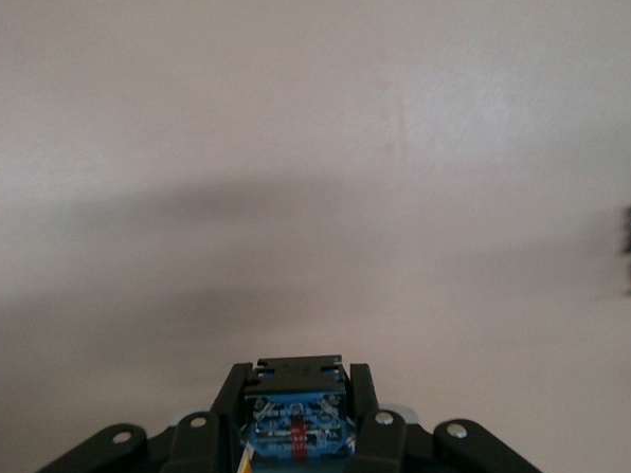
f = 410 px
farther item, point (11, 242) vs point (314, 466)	point (11, 242)
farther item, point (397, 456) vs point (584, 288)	point (584, 288)
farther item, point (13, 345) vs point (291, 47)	point (13, 345)
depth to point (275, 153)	32 centimeters
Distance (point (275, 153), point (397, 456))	26 centimeters
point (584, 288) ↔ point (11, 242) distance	47 centimeters
